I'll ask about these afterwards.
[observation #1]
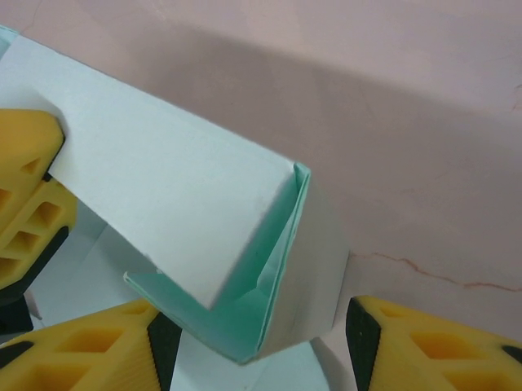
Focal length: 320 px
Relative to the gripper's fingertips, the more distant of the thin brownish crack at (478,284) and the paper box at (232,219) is the thin brownish crack.
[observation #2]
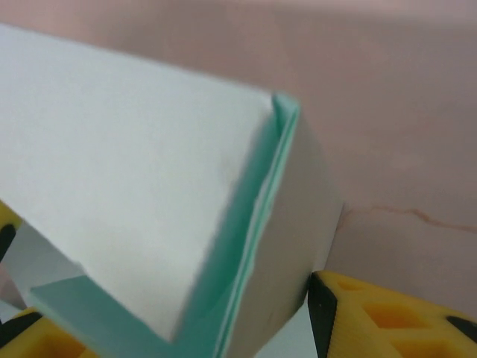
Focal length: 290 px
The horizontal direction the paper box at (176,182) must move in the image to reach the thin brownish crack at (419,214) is right.
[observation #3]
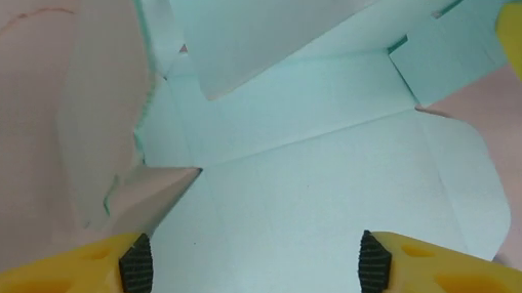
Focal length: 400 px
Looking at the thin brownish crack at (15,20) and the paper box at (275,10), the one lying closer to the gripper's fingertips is the paper box.
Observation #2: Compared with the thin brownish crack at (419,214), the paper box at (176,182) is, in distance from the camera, closer.
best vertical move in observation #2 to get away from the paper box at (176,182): down
